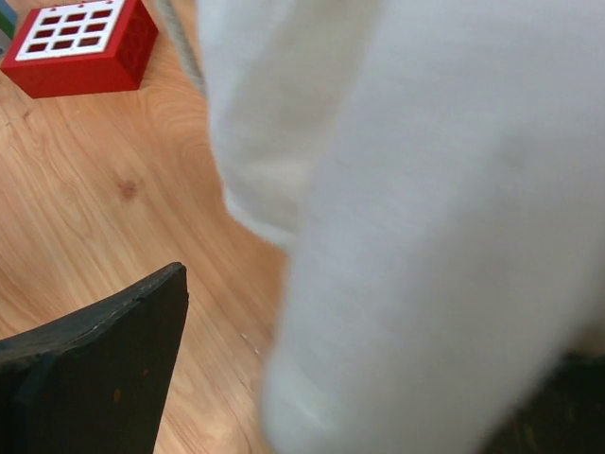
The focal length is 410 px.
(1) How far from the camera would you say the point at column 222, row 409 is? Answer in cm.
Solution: Its depth is about 18.9 cm.
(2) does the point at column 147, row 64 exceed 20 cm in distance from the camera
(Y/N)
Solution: Y
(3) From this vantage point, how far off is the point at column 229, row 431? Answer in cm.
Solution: I'd estimate 18.4 cm.
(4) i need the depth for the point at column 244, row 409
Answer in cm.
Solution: 18.8 cm from the camera.
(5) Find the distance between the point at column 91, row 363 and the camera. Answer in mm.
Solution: About 80 mm.
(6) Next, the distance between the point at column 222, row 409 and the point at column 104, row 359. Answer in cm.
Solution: ~11.8 cm
